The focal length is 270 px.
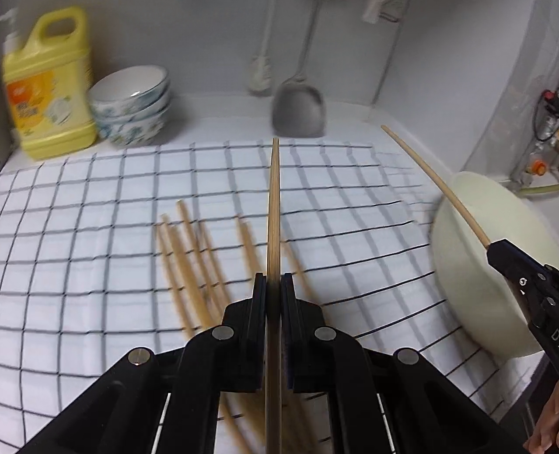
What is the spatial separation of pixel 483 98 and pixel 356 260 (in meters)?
0.341

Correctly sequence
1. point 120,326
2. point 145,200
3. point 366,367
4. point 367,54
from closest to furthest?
point 366,367 < point 120,326 < point 145,200 < point 367,54

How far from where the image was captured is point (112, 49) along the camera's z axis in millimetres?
283

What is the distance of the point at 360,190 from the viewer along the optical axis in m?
0.366

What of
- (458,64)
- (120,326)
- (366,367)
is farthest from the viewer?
(458,64)

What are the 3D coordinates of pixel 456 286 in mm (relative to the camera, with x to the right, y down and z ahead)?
(191, 67, 239)

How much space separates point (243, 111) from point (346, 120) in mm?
227

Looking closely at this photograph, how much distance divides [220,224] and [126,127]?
18.2 centimetres

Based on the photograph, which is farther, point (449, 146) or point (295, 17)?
point (449, 146)

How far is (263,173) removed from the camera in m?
0.343

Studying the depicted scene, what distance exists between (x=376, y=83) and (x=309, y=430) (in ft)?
1.996

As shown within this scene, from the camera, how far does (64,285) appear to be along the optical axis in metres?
0.191

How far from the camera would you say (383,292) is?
0.261 metres

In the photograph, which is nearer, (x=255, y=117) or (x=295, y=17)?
(x=295, y=17)

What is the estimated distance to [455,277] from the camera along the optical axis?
0.240 meters

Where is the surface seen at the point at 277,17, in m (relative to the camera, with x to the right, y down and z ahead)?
(0.000, -0.335, 0.336)

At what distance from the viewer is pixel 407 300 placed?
10.17 inches

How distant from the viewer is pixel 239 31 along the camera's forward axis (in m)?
0.340

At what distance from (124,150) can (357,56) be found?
0.455 meters

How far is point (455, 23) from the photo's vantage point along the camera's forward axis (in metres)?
0.287

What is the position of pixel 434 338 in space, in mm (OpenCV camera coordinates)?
(162, 119, 230)

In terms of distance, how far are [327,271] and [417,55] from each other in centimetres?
45.6

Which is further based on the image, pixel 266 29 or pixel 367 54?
pixel 367 54
